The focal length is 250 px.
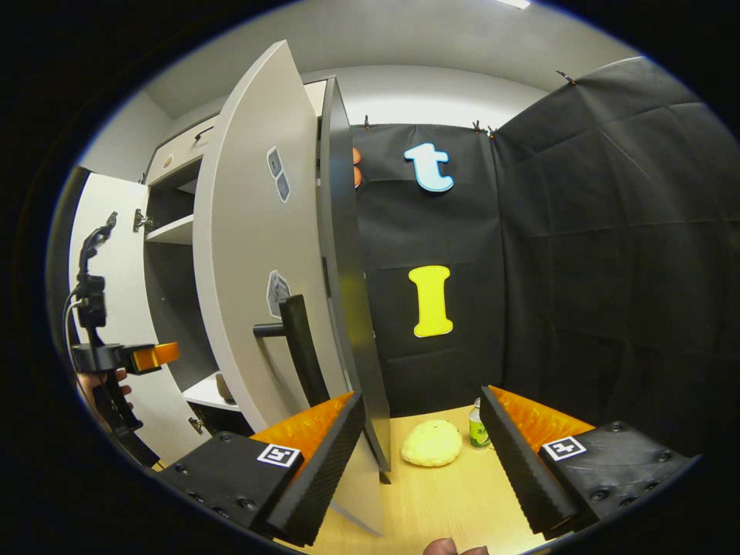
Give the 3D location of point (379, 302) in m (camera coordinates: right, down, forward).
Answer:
(0.037, 0.113, 0.980)

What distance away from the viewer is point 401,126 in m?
0.98

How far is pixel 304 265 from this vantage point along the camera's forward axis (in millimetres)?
286

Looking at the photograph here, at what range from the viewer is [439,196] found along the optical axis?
0.99 metres

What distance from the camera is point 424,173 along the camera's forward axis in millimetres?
976

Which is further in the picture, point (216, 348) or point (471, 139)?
point (471, 139)

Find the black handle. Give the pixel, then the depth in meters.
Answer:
(301, 346), 0.145 meters

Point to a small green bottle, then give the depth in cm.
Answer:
[476,433], 53.6 cm

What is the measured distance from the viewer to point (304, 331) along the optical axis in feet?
0.49

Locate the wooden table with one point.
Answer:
[444, 493]

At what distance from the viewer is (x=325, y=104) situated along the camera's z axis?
1.174 ft

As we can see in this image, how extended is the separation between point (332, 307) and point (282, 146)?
0.862 feet

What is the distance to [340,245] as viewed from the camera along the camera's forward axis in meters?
0.41

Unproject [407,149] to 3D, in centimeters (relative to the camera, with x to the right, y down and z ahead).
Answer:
(14.4, -66.3, 98.0)

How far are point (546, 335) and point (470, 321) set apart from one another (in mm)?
351

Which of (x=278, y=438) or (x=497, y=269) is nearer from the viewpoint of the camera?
(x=278, y=438)

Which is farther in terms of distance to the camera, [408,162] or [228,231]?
[408,162]

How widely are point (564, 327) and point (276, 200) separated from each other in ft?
3.10

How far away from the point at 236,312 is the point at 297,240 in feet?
0.50

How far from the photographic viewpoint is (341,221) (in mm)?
432
